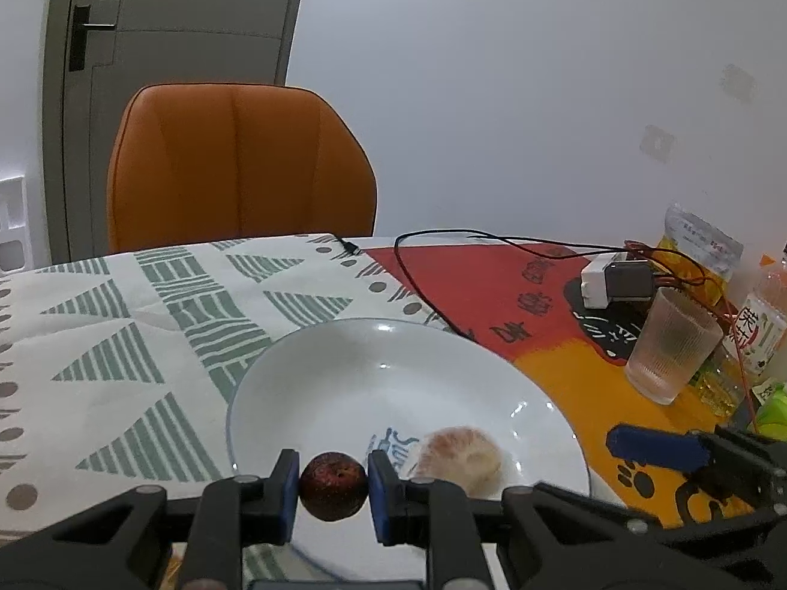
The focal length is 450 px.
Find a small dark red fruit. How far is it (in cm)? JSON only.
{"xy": [331, 485], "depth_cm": 12.6}
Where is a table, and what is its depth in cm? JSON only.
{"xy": [41, 374], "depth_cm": 25.8}
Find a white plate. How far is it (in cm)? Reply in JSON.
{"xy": [342, 374], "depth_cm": 29.7}
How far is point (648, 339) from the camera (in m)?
0.379
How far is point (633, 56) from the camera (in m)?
0.526
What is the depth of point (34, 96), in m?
1.027
